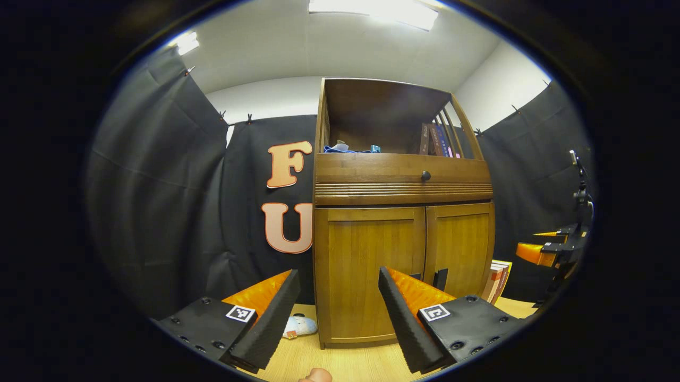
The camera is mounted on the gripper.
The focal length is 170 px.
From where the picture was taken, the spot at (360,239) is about 38.0 centimeters away.
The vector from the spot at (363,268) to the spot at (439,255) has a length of 21.0 centimeters.
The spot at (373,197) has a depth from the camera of 39.4 centimeters.
